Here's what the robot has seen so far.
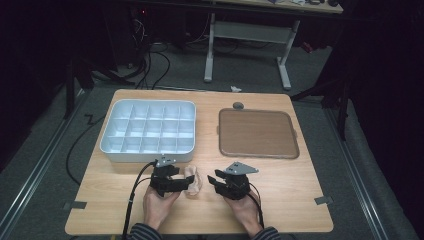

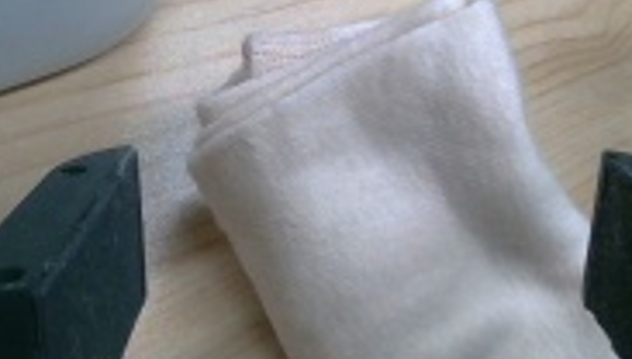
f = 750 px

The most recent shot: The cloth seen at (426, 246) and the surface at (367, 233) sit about 1 cm from each other.
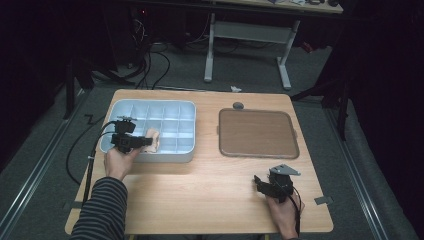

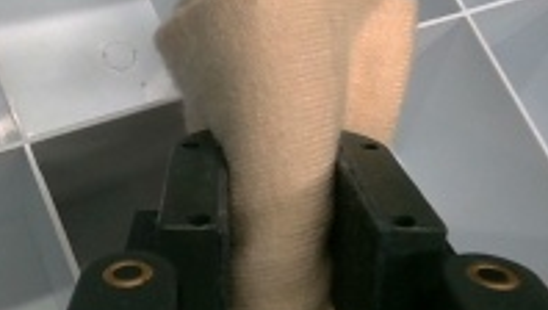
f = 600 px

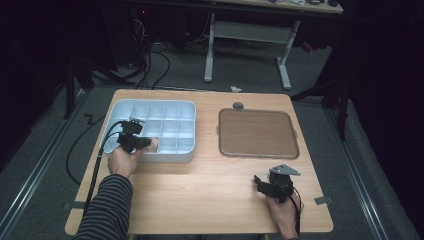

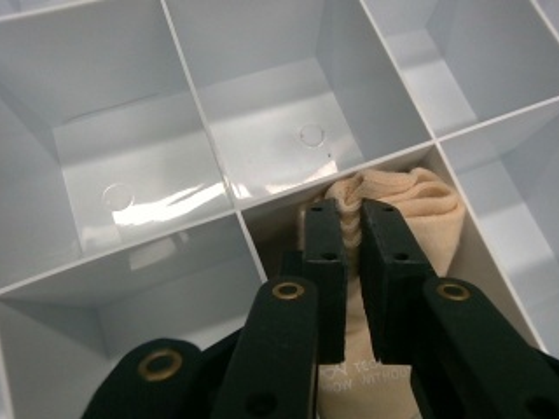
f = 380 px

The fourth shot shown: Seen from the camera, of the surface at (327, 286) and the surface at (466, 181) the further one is the surface at (466, 181).
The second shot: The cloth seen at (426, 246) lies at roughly 13 cm from the camera.
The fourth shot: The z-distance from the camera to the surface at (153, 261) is 7 cm.
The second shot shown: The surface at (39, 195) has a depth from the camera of 8 cm.
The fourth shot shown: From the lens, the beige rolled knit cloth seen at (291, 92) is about 9 cm away.
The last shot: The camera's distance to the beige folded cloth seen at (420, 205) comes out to 9 cm.
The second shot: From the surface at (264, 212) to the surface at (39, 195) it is 5 cm.
